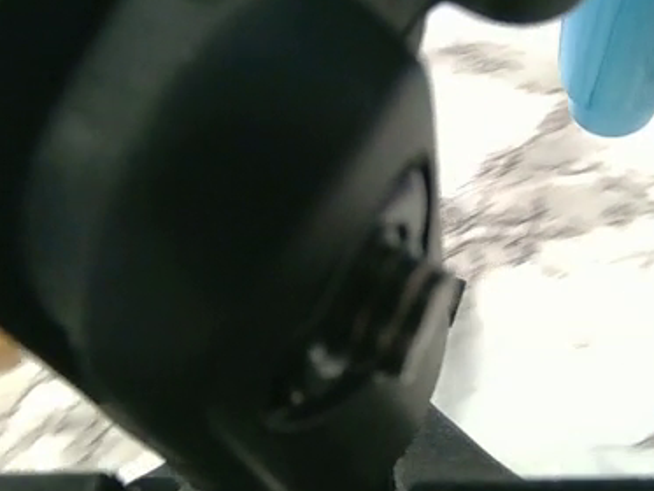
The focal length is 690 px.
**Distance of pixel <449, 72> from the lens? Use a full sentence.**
From where the picture was taken, pixel <449, 72> is about 14.7 inches away.

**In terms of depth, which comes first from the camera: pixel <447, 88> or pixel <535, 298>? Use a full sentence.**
Comparing how far pixel <447, 88> and pixel <535, 298> are from the camera, the nearer is pixel <535, 298>.

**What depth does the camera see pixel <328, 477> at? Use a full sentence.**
The range from the camera to pixel <328, 477> is 2.4 inches.

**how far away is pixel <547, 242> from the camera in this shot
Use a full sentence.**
The depth at pixel <547, 242> is 12.9 inches.

